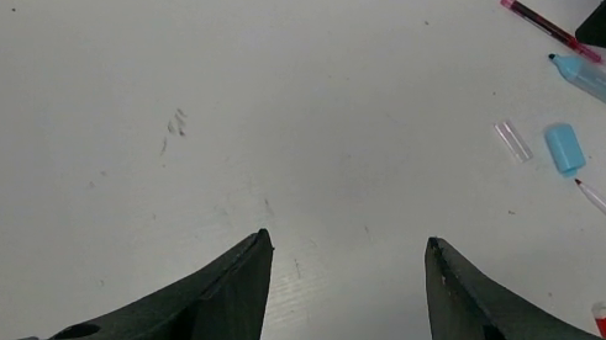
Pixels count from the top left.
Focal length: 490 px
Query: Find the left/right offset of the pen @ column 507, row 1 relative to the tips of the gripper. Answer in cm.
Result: Close to 13.8 centimetres to the right.
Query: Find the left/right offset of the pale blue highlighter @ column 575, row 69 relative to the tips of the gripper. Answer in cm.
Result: Close to 19.7 centimetres to the right.
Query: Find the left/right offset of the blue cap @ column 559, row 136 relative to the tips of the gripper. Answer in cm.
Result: Close to 17.3 centimetres to the right.
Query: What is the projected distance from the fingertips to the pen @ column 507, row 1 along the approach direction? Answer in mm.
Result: 358 millimetres along the approach axis.
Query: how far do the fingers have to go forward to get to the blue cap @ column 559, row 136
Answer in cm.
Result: 22.8 centimetres more.
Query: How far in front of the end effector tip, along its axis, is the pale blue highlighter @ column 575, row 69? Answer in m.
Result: About 0.294 metres, forward only.
